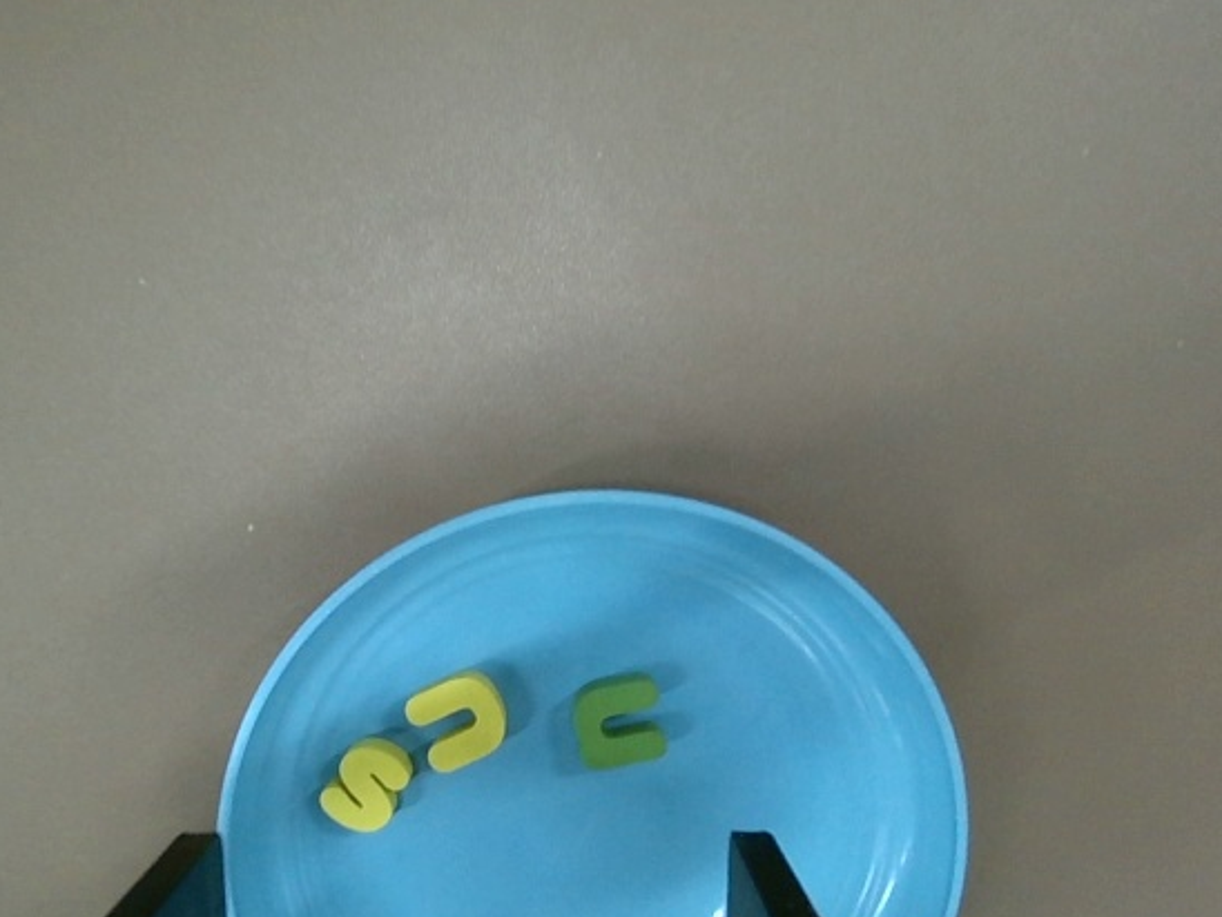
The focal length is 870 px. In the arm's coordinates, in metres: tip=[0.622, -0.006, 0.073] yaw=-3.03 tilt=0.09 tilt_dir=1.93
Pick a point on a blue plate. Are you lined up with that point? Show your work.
Blue plate: at (534, 904)
Going straight down, the gripper lands at: (489, 715)
Error right in the image ≈ 0.012 m
Error up in the image ≈ -0.059 m
Image right, in the arm's axes = (cos(yaw), sin(yaw)) = (cos(-3.03), sin(-3.03)) = (-0.994, -0.111)
Image up, in the arm's axes = (-sin(yaw), cos(yaw)) = (0.111, -0.994)
Move = error right · image right + error up · image up = 0.012 · (-0.994, -0.111) + (-0.059) · (0.111, -0.994) = (-0.018, 0.057) m
Goal = tip + move = (0.622, -0.006) + (-0.018, 0.057) = (0.604, 0.051) m
Length of the move = √((-0.018)² + 0.057²) = 0.060 m
Lined up (within 0.02 m)? 0.060 ≥ 0.02, so no
